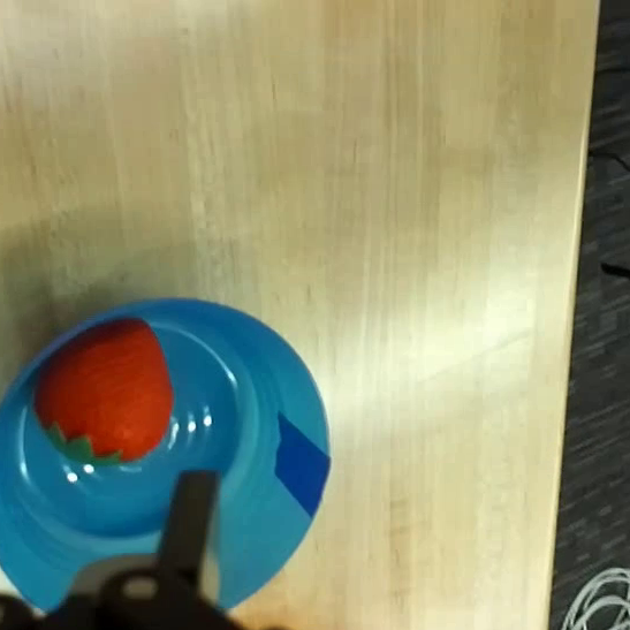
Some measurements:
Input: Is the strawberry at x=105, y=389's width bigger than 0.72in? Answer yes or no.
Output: yes
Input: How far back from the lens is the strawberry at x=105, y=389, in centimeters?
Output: 27.0
